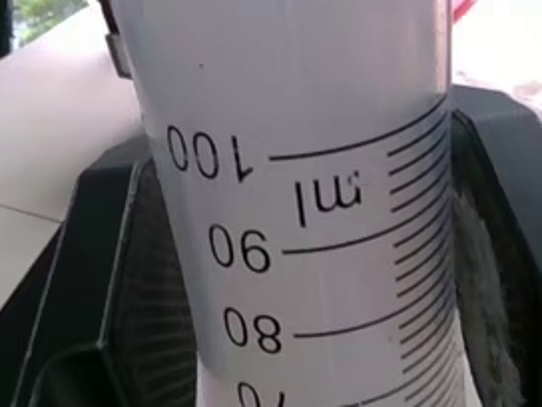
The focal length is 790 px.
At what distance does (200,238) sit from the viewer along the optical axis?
80 mm

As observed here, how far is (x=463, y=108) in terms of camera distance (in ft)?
0.275

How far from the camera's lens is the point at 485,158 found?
0.076 metres

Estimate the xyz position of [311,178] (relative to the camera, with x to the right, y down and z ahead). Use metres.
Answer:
(0.004, -0.002, 0.073)

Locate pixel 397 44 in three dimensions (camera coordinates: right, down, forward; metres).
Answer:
(0.011, -0.014, 0.070)

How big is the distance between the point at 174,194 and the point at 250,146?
12 millimetres

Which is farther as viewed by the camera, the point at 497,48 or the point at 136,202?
the point at 497,48

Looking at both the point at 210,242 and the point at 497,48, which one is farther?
the point at 497,48

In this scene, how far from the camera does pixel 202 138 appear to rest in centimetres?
7.3

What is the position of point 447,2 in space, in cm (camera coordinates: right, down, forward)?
(1.7, -1.9, 7.5)

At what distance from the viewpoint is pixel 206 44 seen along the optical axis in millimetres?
68

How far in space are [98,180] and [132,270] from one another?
15 mm

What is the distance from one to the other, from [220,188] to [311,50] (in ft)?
0.053

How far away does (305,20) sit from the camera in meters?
0.066

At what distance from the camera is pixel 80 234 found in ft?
0.242

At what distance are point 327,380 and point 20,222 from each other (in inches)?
17.00

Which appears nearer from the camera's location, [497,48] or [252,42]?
[252,42]

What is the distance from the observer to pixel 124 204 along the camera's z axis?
7.6cm

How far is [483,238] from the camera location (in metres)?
0.077

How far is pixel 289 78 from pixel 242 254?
1.9 centimetres
